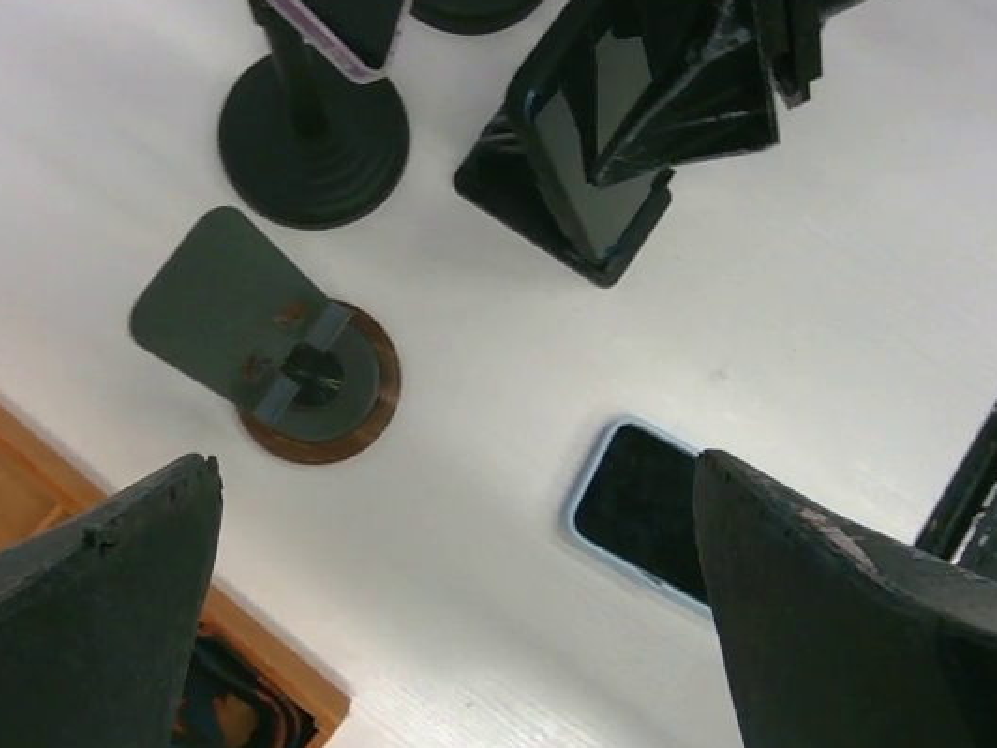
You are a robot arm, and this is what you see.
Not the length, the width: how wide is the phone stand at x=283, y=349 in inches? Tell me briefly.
About 2.6 in across.
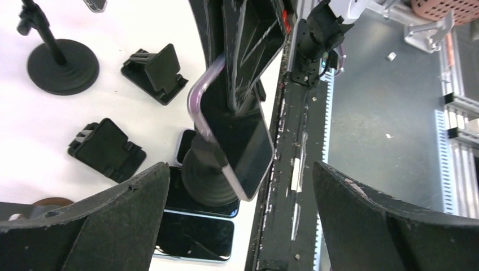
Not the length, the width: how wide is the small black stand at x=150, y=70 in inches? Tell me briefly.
About 4.2 in across.
